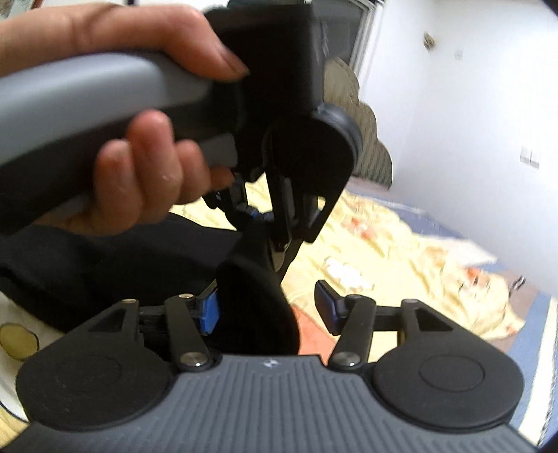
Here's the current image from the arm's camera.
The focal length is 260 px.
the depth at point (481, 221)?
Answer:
Approximately 138 cm
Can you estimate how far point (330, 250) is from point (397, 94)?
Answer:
Approximately 204 cm
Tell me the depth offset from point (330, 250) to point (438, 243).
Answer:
Approximately 48 cm
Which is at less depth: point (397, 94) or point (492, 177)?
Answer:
Point (492, 177)
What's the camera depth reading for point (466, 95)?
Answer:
Approximately 147 cm
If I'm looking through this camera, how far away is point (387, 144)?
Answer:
Approximately 197 cm
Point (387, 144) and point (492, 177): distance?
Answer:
Approximately 94 cm
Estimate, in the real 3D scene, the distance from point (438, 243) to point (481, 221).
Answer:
Approximately 97 cm
